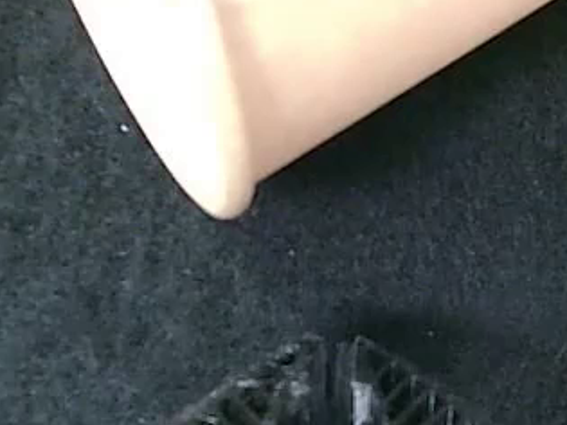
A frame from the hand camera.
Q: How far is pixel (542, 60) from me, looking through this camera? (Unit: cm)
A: about 16.5 cm
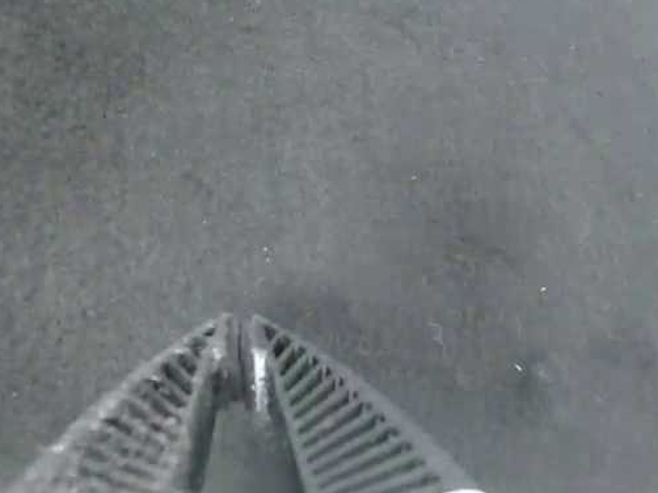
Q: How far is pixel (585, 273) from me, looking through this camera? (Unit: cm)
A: about 20.8 cm
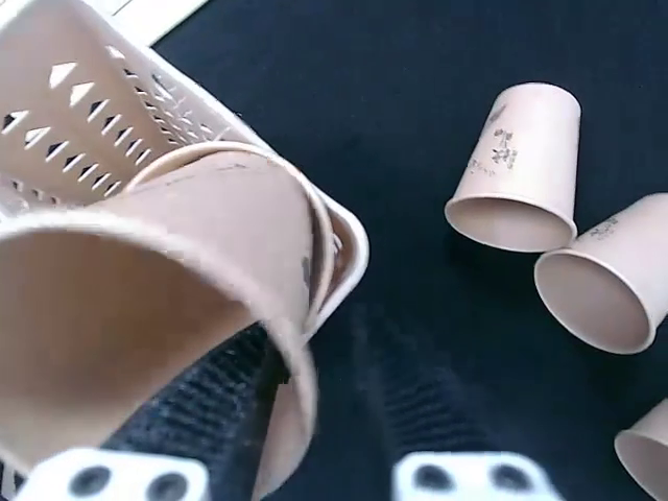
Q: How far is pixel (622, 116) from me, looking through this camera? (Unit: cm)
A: about 33.6 cm
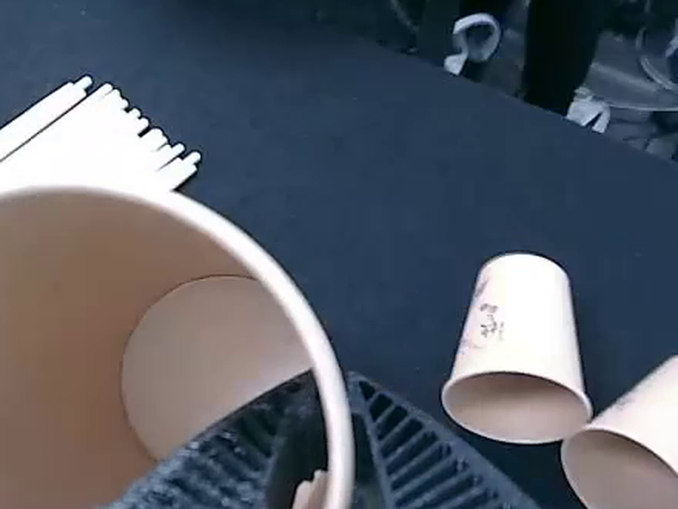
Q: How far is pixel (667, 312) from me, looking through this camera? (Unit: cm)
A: about 41.7 cm
